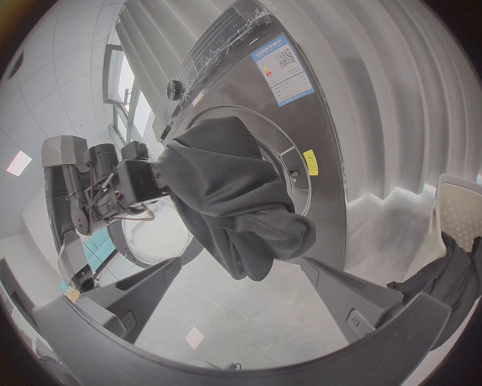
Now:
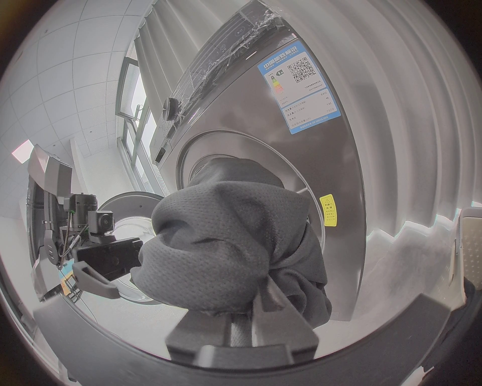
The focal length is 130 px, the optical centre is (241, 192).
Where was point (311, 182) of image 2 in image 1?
[296, 141]
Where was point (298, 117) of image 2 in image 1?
[283, 94]
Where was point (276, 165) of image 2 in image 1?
[269, 131]
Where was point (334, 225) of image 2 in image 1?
[316, 174]
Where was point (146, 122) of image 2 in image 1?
[137, 104]
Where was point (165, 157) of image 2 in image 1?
[170, 133]
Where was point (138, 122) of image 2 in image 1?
[128, 106]
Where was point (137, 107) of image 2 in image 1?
[126, 92]
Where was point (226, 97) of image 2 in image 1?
[226, 79]
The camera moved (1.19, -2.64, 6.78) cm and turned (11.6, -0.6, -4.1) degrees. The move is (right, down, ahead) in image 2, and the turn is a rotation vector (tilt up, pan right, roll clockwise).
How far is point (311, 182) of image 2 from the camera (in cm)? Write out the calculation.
In image 1: (296, 141)
Lens distortion: too large to triangulate
Estimated depth ≈ 17.0 cm
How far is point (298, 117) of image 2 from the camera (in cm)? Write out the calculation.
In image 1: (283, 94)
Lens distortion: too large to triangulate
Estimated depth ≈ 14.2 cm
